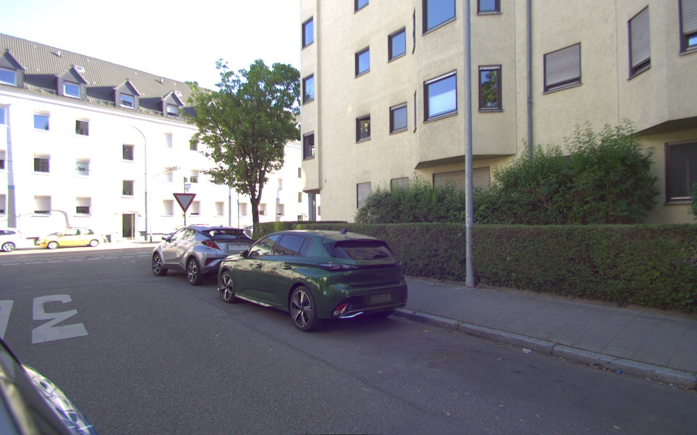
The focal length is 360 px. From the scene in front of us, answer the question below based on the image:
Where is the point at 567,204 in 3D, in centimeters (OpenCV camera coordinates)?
(452, -24, 730)

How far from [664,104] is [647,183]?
63.5 inches

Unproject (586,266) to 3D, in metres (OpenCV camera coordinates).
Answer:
(4.14, 0.84, 6.14)

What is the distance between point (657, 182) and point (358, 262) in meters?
6.64

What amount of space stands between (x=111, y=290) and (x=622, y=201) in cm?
1100

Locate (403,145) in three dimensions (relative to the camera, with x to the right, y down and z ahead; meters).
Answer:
(2.20, -2.54, 13.28)

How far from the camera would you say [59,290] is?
8.47 metres

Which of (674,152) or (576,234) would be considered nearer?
(576,234)

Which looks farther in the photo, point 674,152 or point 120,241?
point 120,241

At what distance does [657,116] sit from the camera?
23.8ft

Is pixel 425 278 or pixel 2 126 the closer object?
pixel 425 278

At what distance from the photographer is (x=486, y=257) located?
24.9ft

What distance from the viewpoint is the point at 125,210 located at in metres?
30.8

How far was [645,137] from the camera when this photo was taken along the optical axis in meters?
7.96

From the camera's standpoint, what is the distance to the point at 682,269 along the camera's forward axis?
525 centimetres

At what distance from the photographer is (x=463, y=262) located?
8229mm

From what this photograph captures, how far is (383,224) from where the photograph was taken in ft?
32.9

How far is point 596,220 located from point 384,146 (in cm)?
820

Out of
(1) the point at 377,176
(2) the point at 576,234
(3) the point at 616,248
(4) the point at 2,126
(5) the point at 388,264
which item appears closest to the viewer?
(5) the point at 388,264

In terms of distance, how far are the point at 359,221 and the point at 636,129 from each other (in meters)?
7.56

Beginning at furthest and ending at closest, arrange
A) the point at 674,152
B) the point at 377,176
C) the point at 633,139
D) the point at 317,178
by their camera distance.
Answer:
the point at 317,178, the point at 377,176, the point at 674,152, the point at 633,139

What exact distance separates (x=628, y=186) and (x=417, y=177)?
4.84 meters

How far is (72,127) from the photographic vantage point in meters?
28.2
